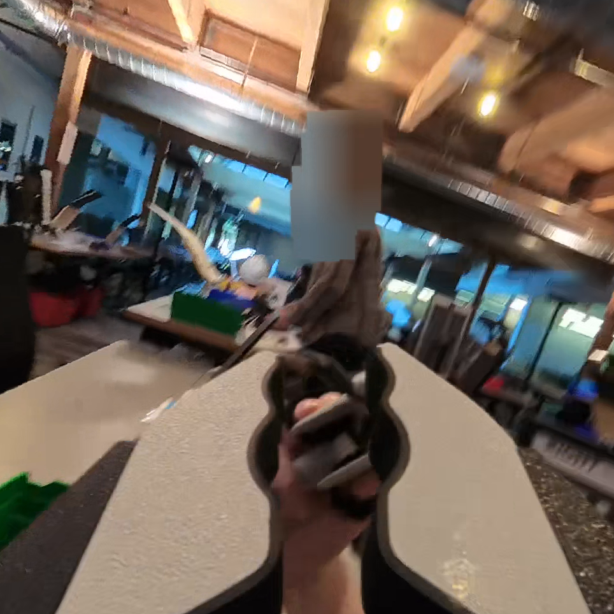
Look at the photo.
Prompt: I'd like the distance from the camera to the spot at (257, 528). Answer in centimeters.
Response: 7.3

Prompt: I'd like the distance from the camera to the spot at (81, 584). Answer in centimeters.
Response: 6.5

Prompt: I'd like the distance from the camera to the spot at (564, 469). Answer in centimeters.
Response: 77.7

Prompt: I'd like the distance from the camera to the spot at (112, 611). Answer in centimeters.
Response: 6.1

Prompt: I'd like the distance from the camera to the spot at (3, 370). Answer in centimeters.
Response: 153.4

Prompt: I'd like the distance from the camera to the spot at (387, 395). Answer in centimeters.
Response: 10.5

